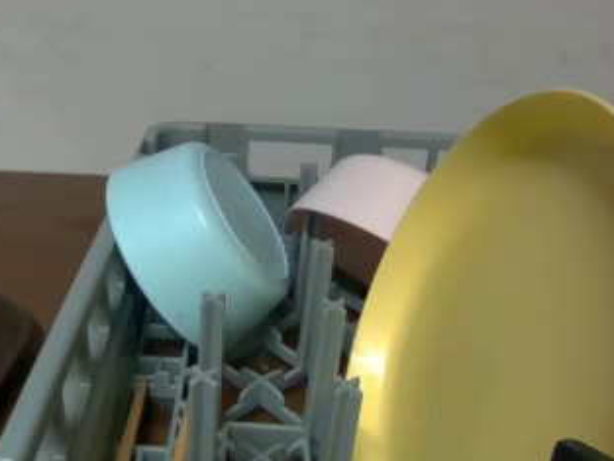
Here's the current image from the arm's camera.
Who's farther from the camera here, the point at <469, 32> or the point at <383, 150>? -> point at <469, 32>
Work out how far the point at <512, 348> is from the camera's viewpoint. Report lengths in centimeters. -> 23.9
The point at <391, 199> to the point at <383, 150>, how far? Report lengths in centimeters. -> 14.5
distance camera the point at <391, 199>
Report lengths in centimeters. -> 33.6
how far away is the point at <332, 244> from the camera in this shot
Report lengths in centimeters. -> 34.4
